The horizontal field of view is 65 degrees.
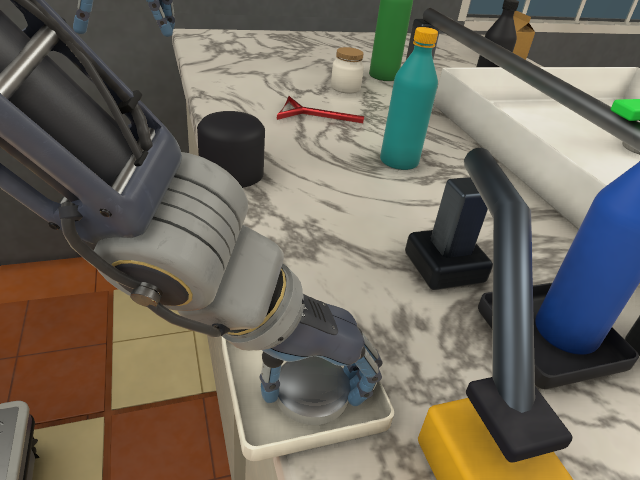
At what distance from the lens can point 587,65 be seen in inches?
79.06

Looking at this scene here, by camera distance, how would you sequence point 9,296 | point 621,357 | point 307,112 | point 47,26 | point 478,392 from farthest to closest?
1. point 9,296
2. point 307,112
3. point 621,357
4. point 478,392
5. point 47,26

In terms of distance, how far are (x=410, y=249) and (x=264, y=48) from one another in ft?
2.807

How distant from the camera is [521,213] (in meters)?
0.407

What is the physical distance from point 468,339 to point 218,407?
1.033 m

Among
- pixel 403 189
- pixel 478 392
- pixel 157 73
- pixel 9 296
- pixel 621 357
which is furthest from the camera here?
pixel 9 296

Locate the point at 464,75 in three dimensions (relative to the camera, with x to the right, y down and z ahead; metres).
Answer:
(0.299, -0.340, 1.048)

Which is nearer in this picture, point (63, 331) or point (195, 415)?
point (195, 415)

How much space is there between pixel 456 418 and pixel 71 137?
33.4cm

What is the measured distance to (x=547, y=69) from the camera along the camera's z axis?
1.100m

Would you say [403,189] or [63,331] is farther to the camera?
[63,331]

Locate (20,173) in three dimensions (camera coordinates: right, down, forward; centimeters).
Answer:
(-95.0, -21.1, 160.7)

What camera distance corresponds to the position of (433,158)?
0.873 m

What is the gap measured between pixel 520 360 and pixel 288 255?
1.054 feet

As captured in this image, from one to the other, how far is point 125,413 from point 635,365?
1.234 metres

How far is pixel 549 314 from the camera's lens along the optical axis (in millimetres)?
527

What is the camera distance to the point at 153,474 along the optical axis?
1.235 m

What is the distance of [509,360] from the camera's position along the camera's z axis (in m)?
0.368

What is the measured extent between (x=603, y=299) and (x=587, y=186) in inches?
11.05

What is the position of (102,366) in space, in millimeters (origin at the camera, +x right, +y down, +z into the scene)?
(-632, 368, 1472)

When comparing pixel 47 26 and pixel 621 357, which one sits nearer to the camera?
pixel 47 26

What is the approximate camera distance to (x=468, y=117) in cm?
95.4

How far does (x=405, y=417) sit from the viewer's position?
1.485 ft
